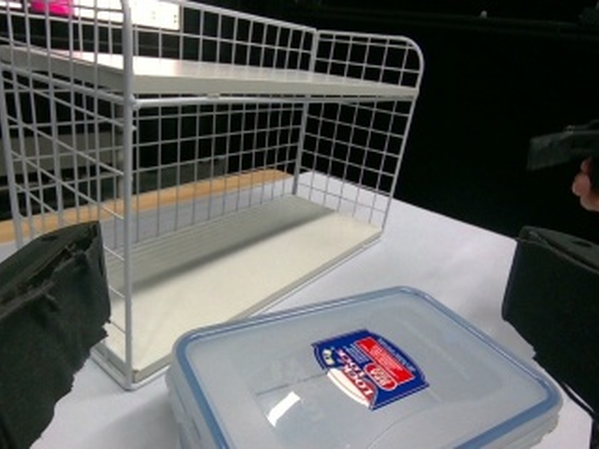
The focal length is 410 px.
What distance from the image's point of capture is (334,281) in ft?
1.442

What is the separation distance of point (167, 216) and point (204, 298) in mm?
184

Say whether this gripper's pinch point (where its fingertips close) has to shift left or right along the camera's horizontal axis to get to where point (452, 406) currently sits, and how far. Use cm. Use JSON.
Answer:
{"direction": "right", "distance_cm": 7.4}

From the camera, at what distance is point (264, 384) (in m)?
0.197

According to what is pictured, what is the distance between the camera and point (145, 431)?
23.7 cm

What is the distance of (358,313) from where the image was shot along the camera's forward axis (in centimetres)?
26.7

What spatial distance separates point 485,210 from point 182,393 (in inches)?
36.27

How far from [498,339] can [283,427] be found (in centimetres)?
28.5

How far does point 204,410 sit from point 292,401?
0.135 feet

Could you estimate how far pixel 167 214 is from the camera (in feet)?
1.632

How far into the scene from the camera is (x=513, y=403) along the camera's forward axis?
0.707 feet

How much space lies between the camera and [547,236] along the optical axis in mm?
88

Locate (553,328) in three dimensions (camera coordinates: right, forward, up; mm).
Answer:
(50, 84, -21)

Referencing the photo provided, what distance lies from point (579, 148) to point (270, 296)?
28.3 cm

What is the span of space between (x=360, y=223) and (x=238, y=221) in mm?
169

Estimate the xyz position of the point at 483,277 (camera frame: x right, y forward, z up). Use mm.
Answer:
(219, 503, -64)

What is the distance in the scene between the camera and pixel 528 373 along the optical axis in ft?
0.790

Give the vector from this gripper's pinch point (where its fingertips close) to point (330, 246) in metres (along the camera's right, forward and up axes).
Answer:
(0.035, 0.375, -0.018)

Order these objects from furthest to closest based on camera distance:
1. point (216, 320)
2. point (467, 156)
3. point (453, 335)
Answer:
1. point (467, 156)
2. point (216, 320)
3. point (453, 335)

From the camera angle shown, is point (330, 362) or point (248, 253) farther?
point (248, 253)

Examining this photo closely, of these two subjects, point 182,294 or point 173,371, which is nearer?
point 173,371

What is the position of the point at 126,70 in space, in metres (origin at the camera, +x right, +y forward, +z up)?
(-0.079, 0.179, 0.071)

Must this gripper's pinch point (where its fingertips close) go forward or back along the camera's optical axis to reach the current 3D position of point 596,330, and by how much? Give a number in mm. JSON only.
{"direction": "back", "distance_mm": 39}

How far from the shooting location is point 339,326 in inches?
9.85

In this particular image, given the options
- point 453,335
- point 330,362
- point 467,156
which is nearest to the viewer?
point 330,362

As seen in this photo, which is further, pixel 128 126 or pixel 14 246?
pixel 14 246

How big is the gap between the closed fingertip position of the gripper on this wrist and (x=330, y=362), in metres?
0.125
